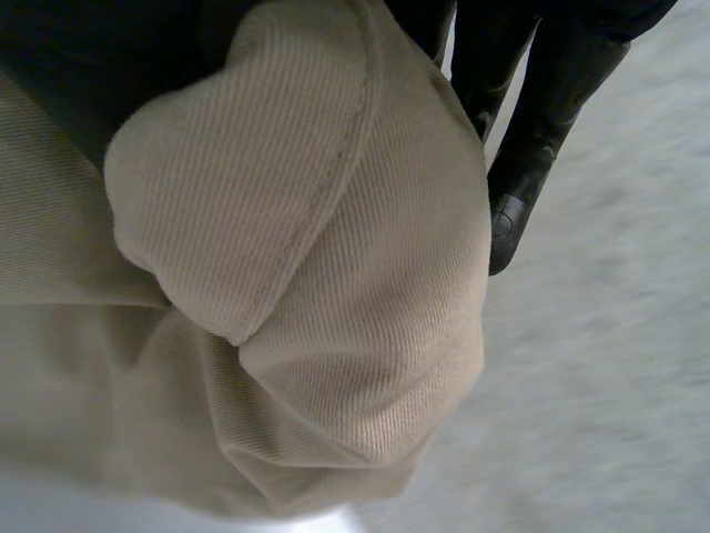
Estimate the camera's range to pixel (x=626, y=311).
Its depth is about 18.2 inches.
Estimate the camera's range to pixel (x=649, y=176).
Its depth is about 19.2 inches.
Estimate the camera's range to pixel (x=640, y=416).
Its depth is about 17.2 inches.
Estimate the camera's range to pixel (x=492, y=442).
Its depth is about 18.5 inches.
